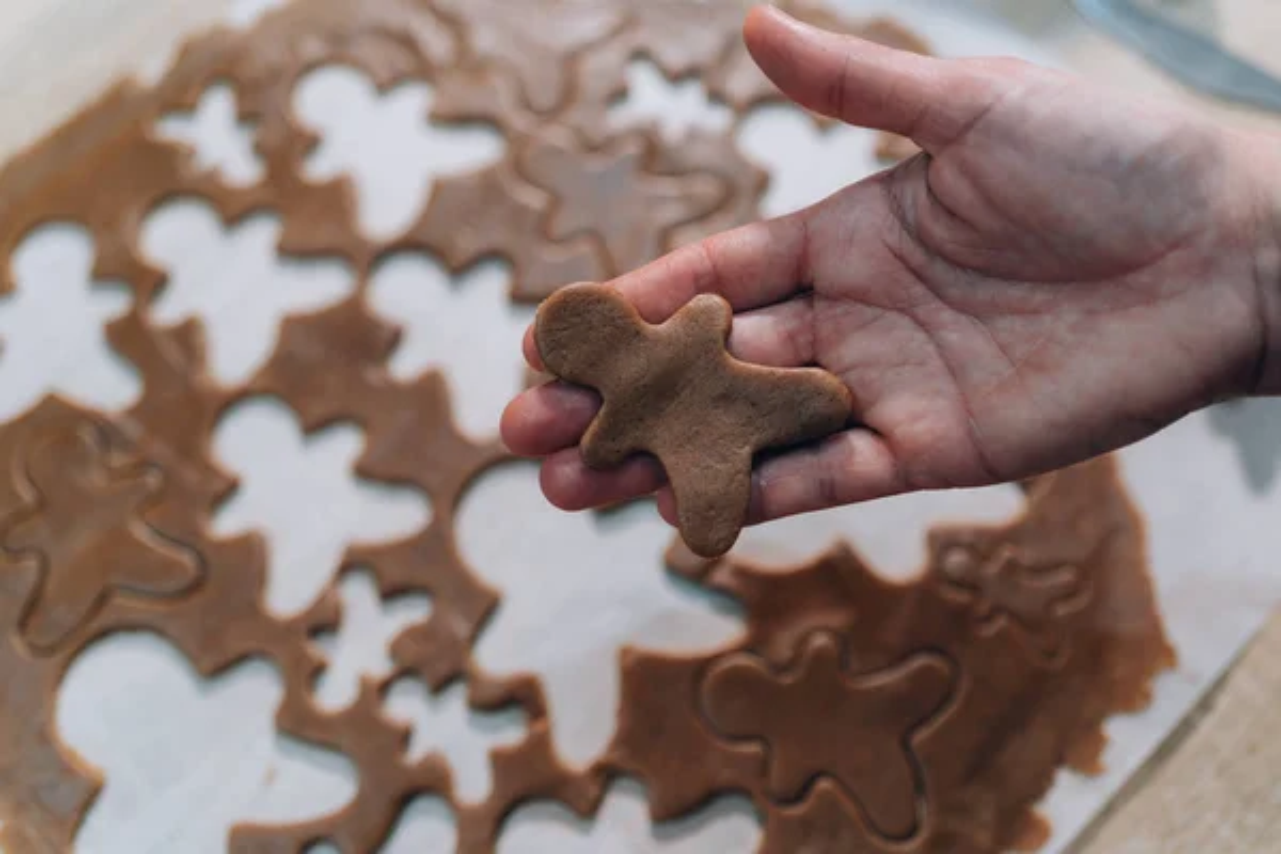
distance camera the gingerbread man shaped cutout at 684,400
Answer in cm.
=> 36.1
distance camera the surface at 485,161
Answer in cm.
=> 47.2
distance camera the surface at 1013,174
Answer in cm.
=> 35.2
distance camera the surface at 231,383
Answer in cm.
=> 44.7
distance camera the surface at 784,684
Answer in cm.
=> 41.4
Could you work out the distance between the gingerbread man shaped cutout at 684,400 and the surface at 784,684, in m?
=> 0.095
